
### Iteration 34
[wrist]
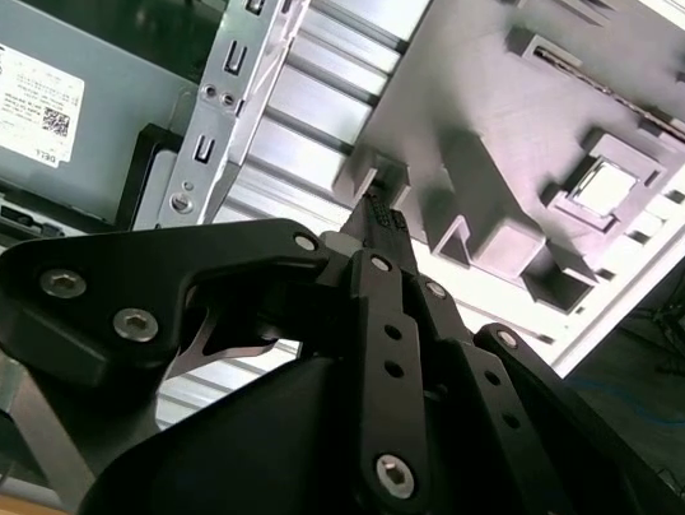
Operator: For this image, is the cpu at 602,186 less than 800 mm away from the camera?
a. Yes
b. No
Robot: a.
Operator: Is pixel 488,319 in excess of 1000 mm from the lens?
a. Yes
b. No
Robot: b.
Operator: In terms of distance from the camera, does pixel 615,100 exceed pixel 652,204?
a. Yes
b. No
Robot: b.

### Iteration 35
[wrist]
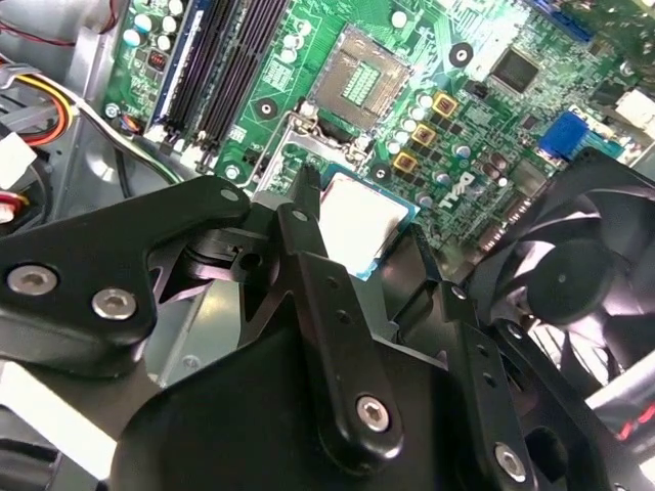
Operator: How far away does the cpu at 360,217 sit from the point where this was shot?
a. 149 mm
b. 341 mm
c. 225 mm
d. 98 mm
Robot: a.
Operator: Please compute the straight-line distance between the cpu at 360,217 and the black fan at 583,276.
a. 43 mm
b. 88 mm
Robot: b.
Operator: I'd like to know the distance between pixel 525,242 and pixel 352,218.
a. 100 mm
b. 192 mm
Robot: a.
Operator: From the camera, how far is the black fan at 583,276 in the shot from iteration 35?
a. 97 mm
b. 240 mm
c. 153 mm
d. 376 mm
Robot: c.
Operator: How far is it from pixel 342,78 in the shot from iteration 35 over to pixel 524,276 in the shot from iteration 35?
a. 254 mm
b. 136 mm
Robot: b.
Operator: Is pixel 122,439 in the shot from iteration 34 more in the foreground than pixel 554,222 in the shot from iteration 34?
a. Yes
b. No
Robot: a.
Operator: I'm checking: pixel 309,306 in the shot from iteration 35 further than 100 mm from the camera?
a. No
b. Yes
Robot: a.
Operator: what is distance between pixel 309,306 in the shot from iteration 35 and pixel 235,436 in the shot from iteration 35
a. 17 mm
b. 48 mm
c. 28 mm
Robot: c.
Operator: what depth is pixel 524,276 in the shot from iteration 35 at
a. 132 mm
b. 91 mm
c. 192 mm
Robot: c.
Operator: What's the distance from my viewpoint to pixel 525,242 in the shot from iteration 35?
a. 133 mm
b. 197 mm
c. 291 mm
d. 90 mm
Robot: b.
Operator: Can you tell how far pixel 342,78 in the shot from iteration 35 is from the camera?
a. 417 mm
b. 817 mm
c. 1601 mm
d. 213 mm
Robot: d.
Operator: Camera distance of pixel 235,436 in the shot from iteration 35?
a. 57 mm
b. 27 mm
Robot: a.
